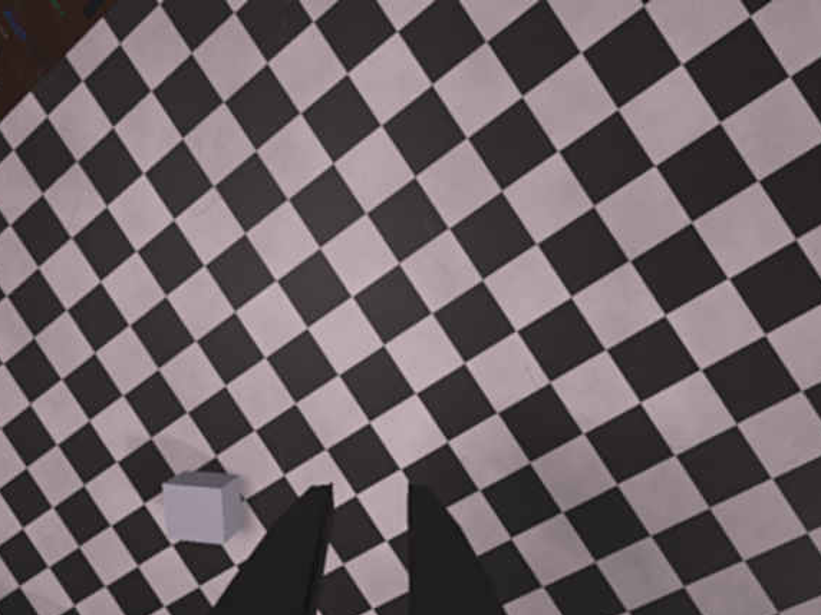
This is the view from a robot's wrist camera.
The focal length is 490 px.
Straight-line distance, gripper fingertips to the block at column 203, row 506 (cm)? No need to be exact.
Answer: Around 13 centimeters.
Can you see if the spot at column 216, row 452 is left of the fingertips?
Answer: Yes.
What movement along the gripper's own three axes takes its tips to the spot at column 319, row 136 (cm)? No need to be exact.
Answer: 3 centimeters left, 9 centimeters up, 12 centimeters forward.
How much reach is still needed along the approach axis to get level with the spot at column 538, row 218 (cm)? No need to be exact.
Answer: Around 9 centimeters.
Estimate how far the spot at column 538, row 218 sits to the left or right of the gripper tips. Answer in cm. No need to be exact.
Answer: 6 centimeters right.
